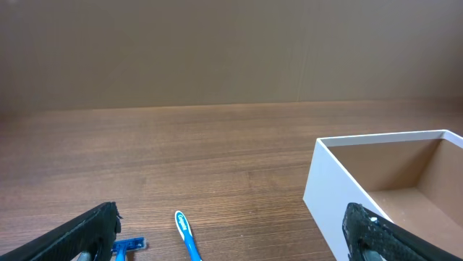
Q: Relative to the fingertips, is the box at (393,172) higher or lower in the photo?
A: Higher
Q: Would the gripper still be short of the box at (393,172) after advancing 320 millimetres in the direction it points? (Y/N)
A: N
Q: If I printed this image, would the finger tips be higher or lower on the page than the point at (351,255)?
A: Higher
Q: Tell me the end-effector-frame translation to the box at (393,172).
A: 231 millimetres right; 127 millimetres down; 203 millimetres forward
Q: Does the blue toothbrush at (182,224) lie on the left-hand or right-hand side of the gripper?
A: Left
